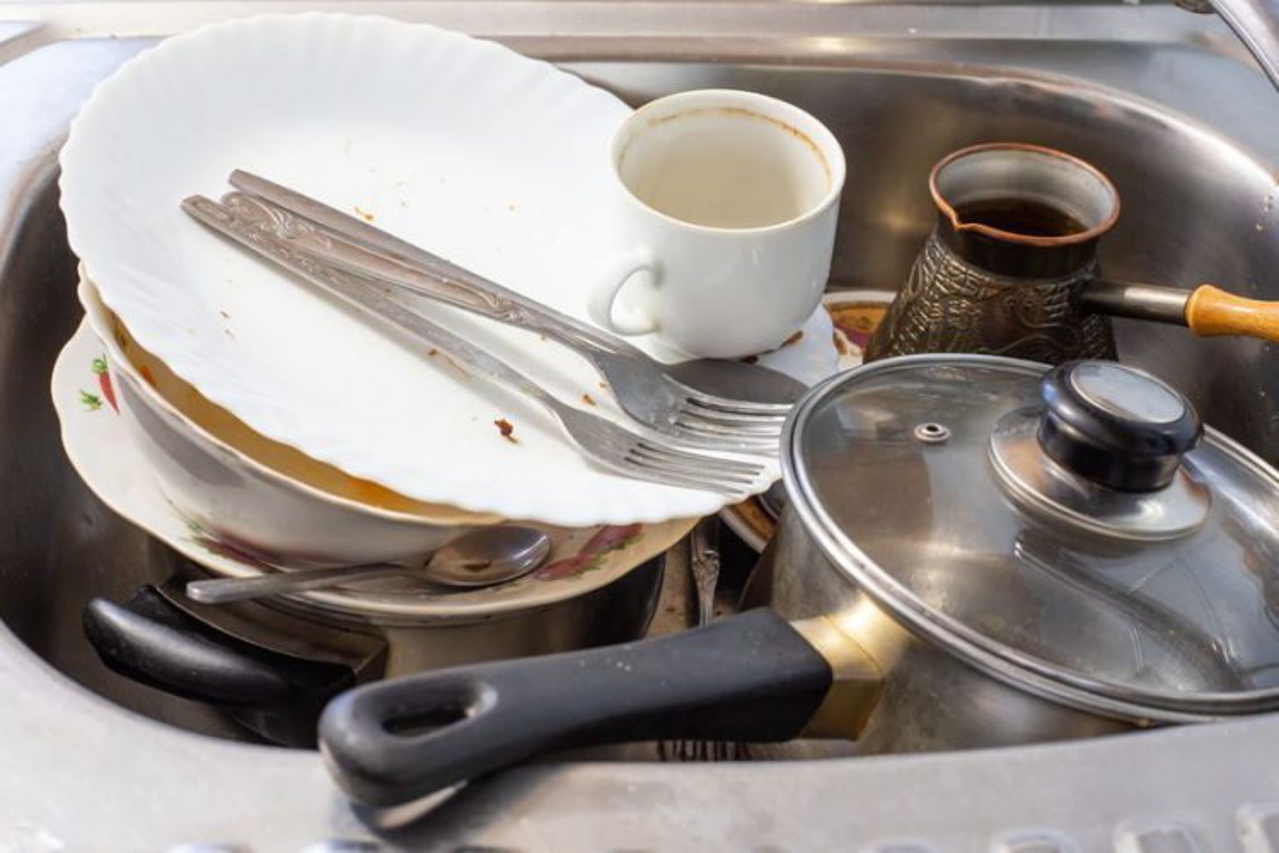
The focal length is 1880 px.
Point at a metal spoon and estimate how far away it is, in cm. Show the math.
Pixel: (439, 568)
Endpoints: (186, 592), (548, 548)
Span in pixels = √((548 - 186)² + (592 - 548)²) = 365 px
Real span ≈ 11.0 cm
Depth = focal length × real span / span in pixels = 1880 × 11.0 / 365 = 56.7 cm
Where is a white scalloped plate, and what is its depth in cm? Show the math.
Pixel: (416, 185)
Endpoints: (103, 89), (764, 485)
Span in pixels = √((764 - 103)² + (485 - 89)²) = 771 px
Real span ≈ 26.8 cm
Depth = focal length × real span / span in pixels = 1880 × 26.8 / 771 = 65.3 cm
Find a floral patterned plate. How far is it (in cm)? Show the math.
Pixel: (389, 596)
Endpoints: (62, 437), (619, 575)
Span in pixels = √((619 - 62)² + (575 - 437)²) = 574 px
Real span ≈ 17.6 cm
Depth = focal length × real span / span in pixels = 1880 × 17.6 / 574 = 57.6 cm
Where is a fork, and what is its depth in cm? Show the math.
Pixel: (464, 352)
Endpoints: (188, 198), (740, 495)
Span in pixels = √((740 - 188)² + (495 - 198)²) = 627 px
Real span ≈ 20.2 cm
Depth = focal length × real span / span in pixels = 1880 × 20.2 / 627 = 60.6 cm
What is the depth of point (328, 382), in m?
0.60
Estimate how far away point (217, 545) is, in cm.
56.2
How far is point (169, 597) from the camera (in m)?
0.57
